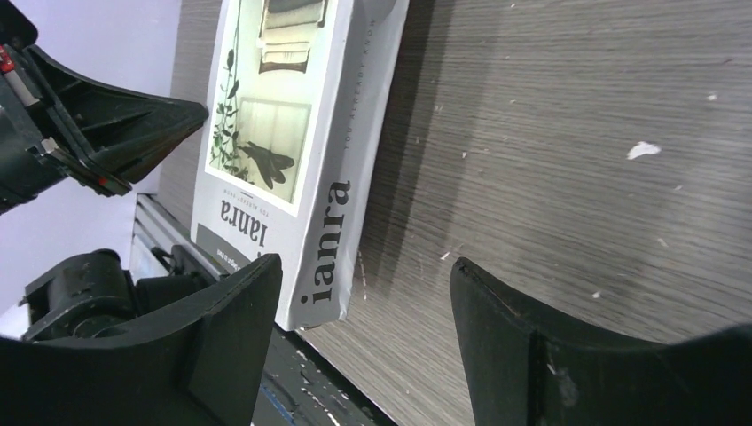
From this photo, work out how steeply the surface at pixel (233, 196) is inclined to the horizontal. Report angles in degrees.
0°

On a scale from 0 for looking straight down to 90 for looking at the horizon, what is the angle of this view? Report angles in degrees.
44°

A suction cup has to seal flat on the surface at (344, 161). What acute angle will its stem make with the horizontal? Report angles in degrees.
3°

